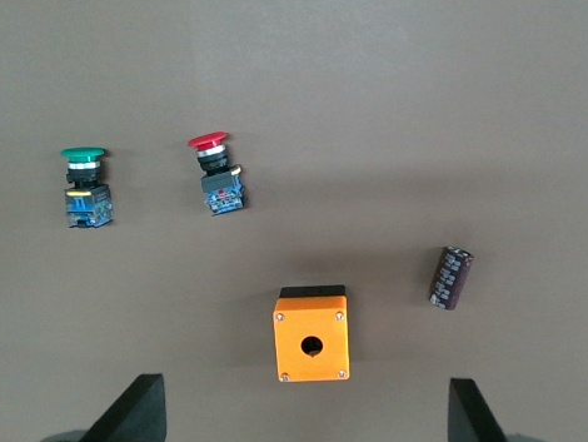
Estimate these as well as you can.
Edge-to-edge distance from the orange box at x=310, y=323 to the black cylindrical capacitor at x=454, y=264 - 9 centimetres
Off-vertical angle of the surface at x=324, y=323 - 84°
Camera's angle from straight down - 16°
